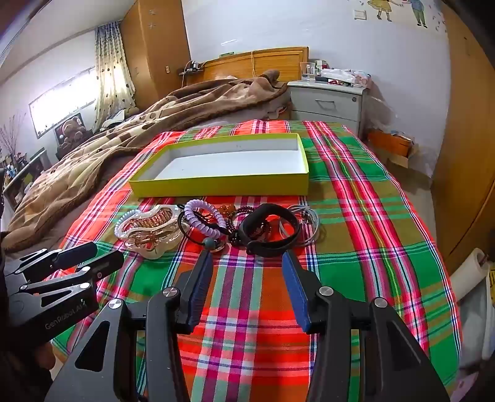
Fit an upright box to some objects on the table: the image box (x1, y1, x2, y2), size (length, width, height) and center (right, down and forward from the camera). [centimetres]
1. black wristband: [238, 203, 301, 257], [5.8, 5.6, 2.3], [2.3, 3.1, 18.8] cm
2. purple coil hair tie: [184, 199, 226, 239], [4.7, 3.8, 3.4], [-4.6, 1.8, 20.7] cm

